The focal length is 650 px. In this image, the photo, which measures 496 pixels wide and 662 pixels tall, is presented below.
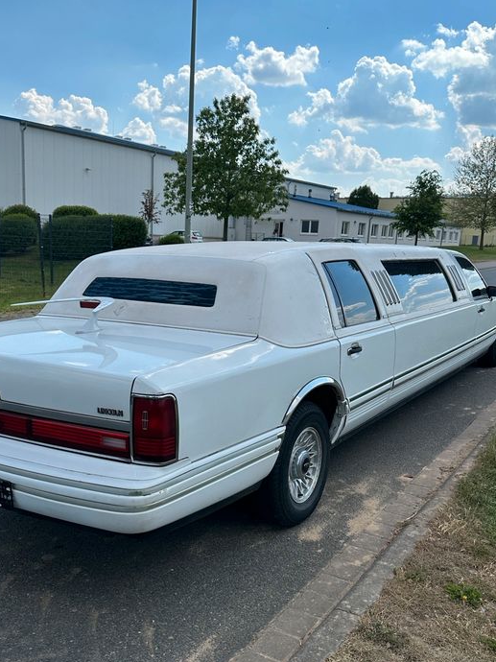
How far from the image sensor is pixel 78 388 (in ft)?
9.22

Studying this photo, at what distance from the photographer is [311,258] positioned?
4244 millimetres

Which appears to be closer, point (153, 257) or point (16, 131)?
point (153, 257)

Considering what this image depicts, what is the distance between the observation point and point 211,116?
1064 inches

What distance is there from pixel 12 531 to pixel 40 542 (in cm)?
24

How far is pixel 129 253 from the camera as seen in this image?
449 centimetres

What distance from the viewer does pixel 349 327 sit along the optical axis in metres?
4.34

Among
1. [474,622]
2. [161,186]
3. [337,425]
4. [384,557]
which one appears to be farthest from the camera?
[161,186]

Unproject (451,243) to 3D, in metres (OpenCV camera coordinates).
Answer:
(24.96, -10.72, 81.88)

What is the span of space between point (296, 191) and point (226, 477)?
226 ft

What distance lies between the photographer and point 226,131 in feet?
87.9

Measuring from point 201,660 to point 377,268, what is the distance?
3281 millimetres

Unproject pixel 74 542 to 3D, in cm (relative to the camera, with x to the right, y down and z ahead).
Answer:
(-98, 119, 354)

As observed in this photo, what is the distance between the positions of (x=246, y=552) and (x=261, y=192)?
83.0 feet

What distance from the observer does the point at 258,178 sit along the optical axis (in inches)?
1088

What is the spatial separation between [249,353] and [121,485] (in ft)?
3.30

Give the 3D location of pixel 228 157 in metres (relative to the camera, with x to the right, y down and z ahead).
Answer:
(-0.81, -7.08, 26.97)

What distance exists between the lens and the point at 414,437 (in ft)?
18.9

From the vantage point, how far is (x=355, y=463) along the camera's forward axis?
5039 mm

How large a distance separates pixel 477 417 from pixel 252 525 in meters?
3.30

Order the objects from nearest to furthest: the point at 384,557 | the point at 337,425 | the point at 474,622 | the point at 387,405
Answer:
the point at 474,622 → the point at 384,557 → the point at 337,425 → the point at 387,405

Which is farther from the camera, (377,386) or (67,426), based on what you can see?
(377,386)
